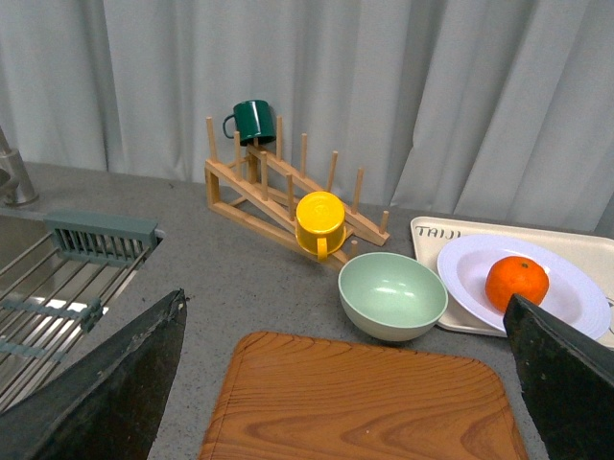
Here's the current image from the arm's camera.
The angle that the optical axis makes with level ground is 33°.
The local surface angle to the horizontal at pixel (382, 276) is 58°.
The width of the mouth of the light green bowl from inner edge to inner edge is 130 mm.
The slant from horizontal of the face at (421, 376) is 1°.
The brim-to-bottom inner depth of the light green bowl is 48 mm.
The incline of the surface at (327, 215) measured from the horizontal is 37°.
